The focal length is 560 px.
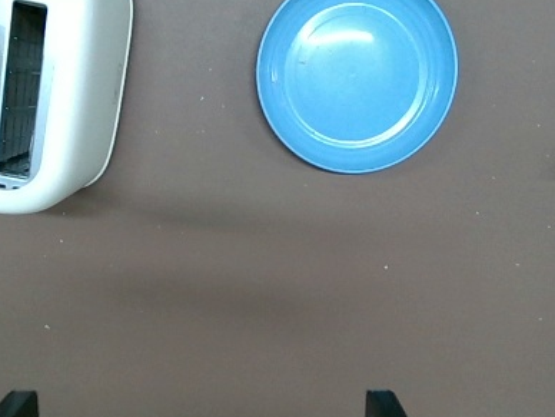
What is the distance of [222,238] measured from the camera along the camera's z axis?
597 millimetres

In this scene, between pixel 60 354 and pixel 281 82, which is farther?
pixel 60 354

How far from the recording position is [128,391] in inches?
24.70

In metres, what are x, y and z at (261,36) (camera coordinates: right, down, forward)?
(-0.017, -0.173, 0.553)

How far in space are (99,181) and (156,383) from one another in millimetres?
239

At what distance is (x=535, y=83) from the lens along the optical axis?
1.946ft

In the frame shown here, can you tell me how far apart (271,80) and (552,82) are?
29.8 centimetres

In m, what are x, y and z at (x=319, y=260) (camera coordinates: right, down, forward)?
(0.045, 0.056, 0.613)

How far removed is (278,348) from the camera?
0.632 meters

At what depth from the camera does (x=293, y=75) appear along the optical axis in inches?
21.93

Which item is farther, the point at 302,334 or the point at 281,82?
the point at 302,334

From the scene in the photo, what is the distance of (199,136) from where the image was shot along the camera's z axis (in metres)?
0.570

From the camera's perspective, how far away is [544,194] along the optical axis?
0.621 meters

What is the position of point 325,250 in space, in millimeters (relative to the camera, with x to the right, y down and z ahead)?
(51, 45, 611)

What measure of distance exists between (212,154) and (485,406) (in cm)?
43.6

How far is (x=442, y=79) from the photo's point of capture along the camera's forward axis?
22.15 inches

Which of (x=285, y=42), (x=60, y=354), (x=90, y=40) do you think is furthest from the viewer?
(x=60, y=354)

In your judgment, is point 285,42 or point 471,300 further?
point 471,300

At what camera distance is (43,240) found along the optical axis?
0.579m

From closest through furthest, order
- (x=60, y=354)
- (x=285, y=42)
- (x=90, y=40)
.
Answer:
(x=90, y=40)
(x=285, y=42)
(x=60, y=354)

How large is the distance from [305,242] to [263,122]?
0.452 ft

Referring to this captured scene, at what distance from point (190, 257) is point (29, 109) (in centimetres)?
23.4

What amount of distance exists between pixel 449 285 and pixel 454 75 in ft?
0.763
